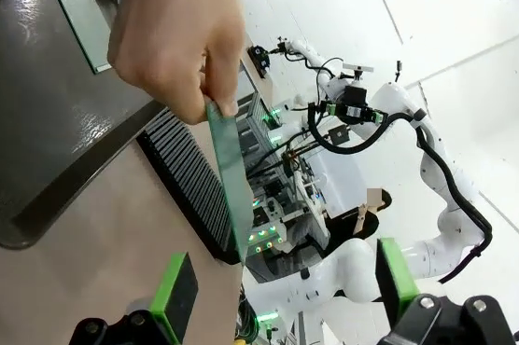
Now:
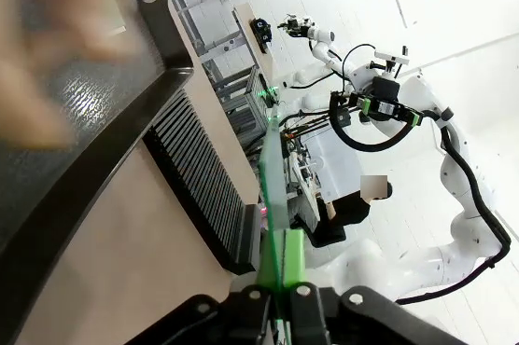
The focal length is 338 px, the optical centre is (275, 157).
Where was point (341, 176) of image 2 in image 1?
[345, 192]
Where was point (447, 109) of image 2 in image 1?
[419, 110]
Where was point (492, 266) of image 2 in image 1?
[478, 255]
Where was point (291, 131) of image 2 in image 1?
[295, 152]
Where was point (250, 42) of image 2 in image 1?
[248, 68]
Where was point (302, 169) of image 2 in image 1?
[307, 186]
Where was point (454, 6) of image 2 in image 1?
[447, 18]
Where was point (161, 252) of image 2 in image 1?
[155, 232]
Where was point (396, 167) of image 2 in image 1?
[402, 181]
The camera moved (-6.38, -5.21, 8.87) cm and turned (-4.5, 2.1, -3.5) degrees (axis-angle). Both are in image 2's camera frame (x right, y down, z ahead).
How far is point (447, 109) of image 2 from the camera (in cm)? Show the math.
In image 1: (419, 110)
Lens distortion: too large to triangulate
Depth by eye ≈ 76.5 cm
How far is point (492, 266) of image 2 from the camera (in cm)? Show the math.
In image 1: (478, 255)
Lens distortion: too large to triangulate
Depth by eye ≈ 73.3 cm
